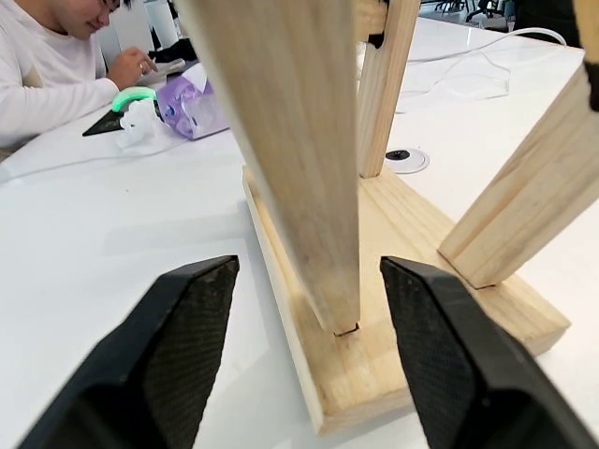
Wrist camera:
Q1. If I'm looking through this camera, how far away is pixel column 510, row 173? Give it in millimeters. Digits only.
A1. 134

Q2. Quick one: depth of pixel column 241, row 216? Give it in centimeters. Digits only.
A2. 28.7

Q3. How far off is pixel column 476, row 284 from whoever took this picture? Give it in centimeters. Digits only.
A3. 15.7

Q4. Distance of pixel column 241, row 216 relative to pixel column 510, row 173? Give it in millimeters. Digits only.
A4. 222

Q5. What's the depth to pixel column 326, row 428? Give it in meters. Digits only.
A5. 0.123

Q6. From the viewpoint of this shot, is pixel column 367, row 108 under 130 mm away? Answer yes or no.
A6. no

